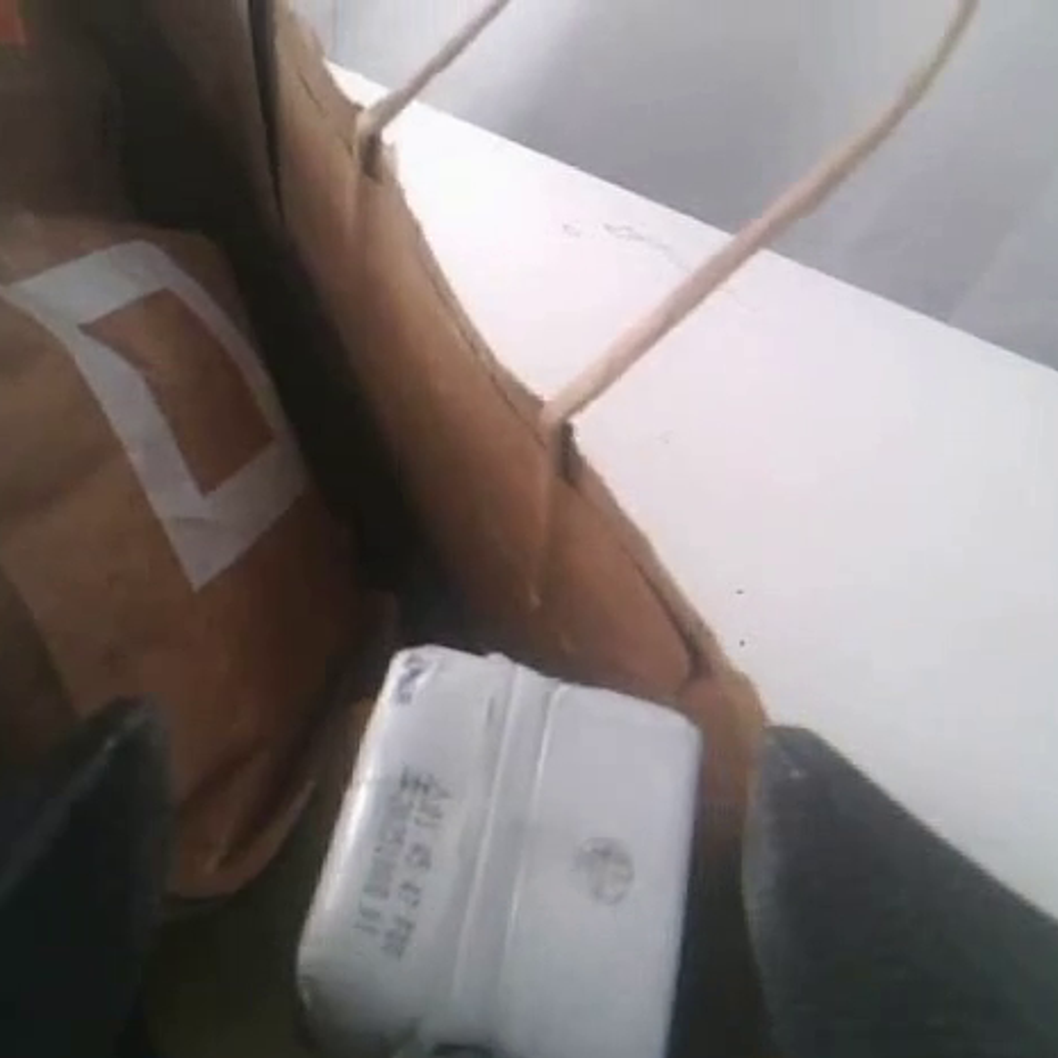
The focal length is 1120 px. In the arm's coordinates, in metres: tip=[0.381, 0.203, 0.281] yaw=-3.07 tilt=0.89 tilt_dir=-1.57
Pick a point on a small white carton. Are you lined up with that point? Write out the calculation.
Small white carton: pixel (506, 874)
Where the gripper would land if it went straight down: (444, 844)
Error right in the picture ~ 0.008 m
Error up in the picture ~ -0.004 m
Picture right, in the arm's axes = (cos(yaw), sin(yaw)) = (cos(-3.07), sin(-3.07)) = (-0.997, -0.072)
Picture up, in the arm's axes = (-sin(yaw), cos(yaw)) = (0.072, -0.997)
Move = error right * picture right + error up * picture up = 0.008 * (-0.997, -0.072) + (-0.004) * (0.072, -0.997) = (-0.008, 0.003) m
Target = tip + move = (0.381, 0.203) + (-0.008, 0.003) = (0.373, 0.206) m
Distance to move = sqrt((-0.008)**2 + 0.003**2) = 0.009 m
Lined up (within 0.02 m)? 0.009 < 0.02, so yes
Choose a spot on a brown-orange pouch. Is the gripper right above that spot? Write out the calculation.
Brown-orange pouch: pixel (42, 503)
Where the gripper would land if it went straight down: (444, 844)
Error right in the picture ~ -0.065 m
Error up in the picture ~ 0.059 m
Picture right, in the arm's axes = (cos(yaw), sin(yaw)) = (cos(-3.07), sin(-3.07)) = (-0.997, -0.072)
Picture up, in the arm's axes = (-sin(yaw), cos(yaw)) = (0.072, -0.997)
Move = error right * picture right + error up * picture up = -0.065 * (-0.997, -0.072) + 0.059 * (0.072, -0.997) = (0.069, -0.054) m
Target = tip + move = (0.381, 0.203) + (0.069, -0.054) = (0.450, 0.149) m
Distance to move = sqrt(0.069**2 + (-0.054)**2) = 0.088 m
Lined up (within 0.02 m)? 0.088 >= 0.02, so no
